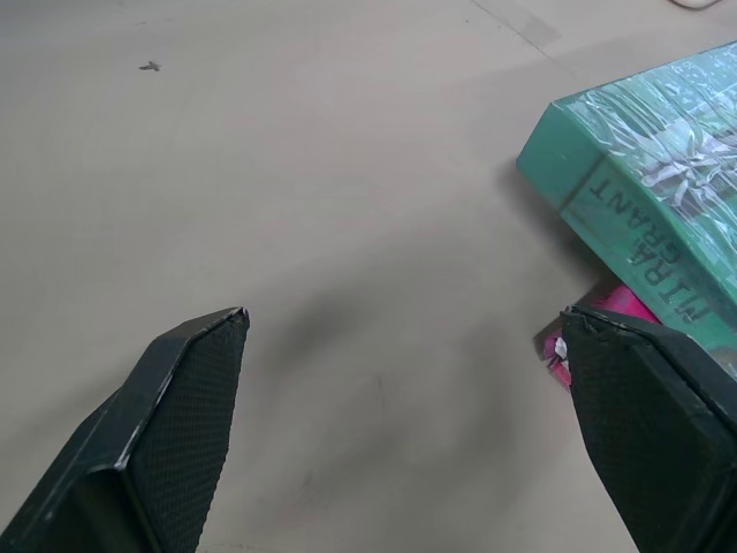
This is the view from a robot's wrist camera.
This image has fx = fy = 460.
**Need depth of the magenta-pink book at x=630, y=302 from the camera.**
14.3 cm

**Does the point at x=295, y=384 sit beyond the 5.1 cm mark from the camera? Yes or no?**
yes

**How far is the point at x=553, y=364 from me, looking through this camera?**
14.0 cm

